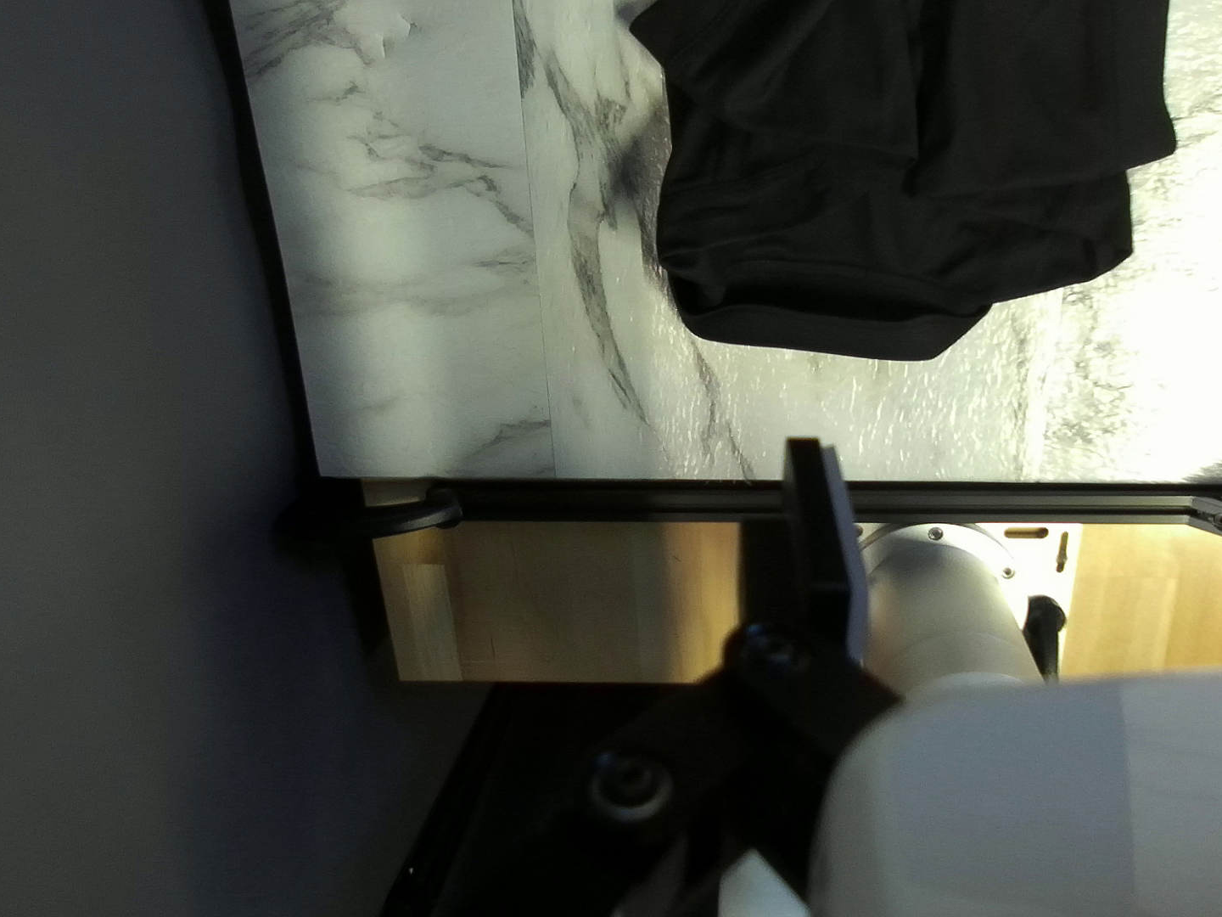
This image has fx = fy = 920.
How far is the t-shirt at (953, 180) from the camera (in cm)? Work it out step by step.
Actual size ≈ 24.8 cm
Endpoints: (664, 180), (1125, 180)
Size in pixels = 1125 - 664 = 461 px
Depth = focal length * actual size / size in pixels = 920 * 24.8 / 461 = 49.5 cm
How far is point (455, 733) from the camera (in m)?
0.910
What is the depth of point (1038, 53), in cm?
46.8
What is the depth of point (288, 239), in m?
0.549
